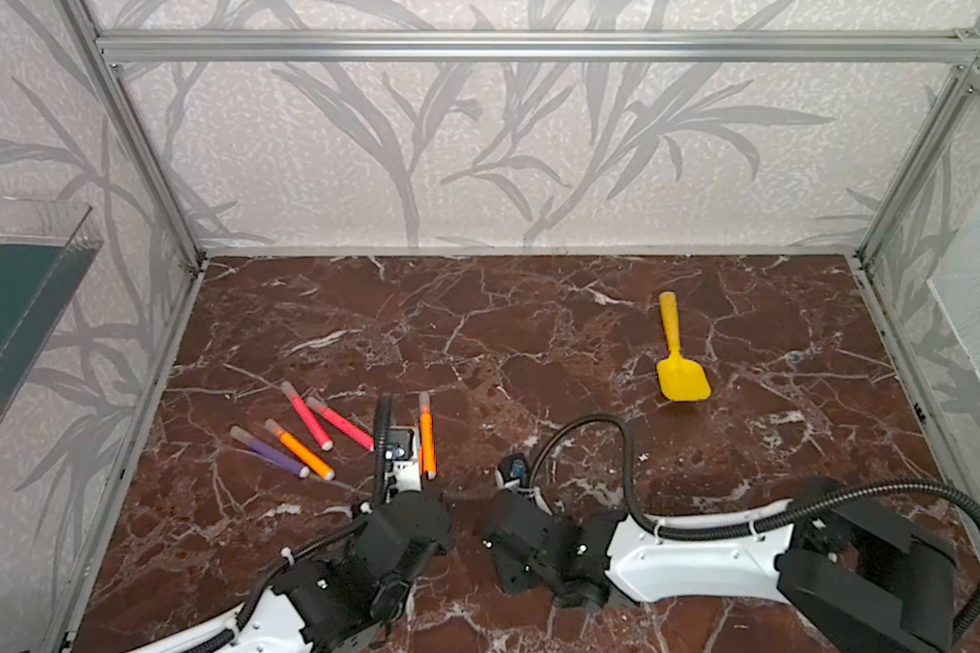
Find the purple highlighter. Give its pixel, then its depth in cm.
(241, 436), 100.1 cm
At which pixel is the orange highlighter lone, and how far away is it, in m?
(325, 470), 0.964 m
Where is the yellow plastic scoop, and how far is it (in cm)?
(681, 379), 106.0 cm
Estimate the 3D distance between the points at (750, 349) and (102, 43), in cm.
102.2
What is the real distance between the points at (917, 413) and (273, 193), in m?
1.06
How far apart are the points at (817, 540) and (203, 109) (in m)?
0.98
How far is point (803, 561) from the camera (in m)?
0.47
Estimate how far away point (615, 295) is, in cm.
118.2
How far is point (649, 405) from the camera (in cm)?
104.9
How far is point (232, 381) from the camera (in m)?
1.07
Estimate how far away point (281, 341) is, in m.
1.12
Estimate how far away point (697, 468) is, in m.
0.98
